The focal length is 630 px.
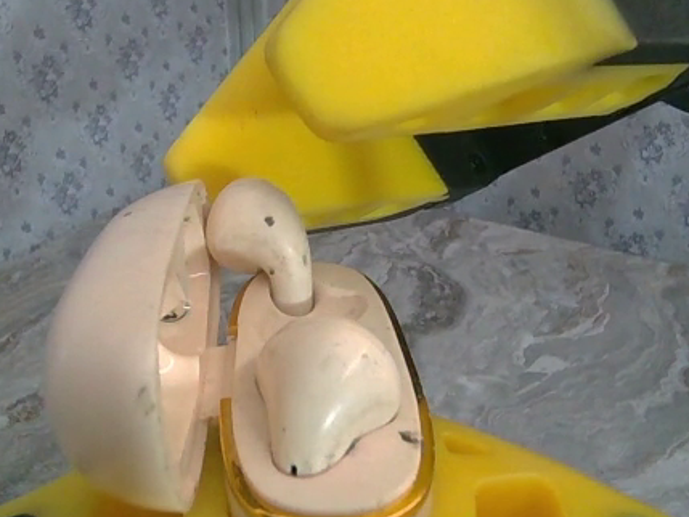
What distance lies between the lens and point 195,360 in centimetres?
7.4

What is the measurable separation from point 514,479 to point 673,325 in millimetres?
542

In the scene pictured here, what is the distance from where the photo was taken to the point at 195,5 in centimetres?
78.9

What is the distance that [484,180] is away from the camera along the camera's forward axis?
0.15 metres

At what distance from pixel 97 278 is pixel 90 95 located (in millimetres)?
693

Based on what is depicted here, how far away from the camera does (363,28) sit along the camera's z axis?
0.237 feet

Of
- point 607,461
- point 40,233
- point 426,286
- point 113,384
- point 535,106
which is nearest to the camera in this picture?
point 113,384

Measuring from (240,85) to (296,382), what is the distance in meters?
0.07

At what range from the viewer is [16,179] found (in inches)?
24.87

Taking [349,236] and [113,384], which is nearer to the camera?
[113,384]

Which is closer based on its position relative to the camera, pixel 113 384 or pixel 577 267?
pixel 113 384

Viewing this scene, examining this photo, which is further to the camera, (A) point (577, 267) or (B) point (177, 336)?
(A) point (577, 267)

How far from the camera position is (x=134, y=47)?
0.72 metres

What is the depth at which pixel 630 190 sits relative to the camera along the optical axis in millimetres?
714

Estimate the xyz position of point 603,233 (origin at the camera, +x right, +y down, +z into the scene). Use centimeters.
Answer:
(30.2, -3.0, 75.0)

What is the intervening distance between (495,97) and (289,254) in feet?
0.11

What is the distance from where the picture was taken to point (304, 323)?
74 mm

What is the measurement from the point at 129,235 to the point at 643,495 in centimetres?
40.5

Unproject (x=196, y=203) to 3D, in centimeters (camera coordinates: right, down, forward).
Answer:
(-2.0, -0.8, 8.5)

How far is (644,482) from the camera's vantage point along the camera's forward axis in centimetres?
40.2

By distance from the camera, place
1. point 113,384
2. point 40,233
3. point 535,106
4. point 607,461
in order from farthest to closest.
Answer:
point 40,233, point 607,461, point 535,106, point 113,384

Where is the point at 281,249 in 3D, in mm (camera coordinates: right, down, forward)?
(-8, -1, 84)

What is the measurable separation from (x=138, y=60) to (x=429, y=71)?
0.74 metres
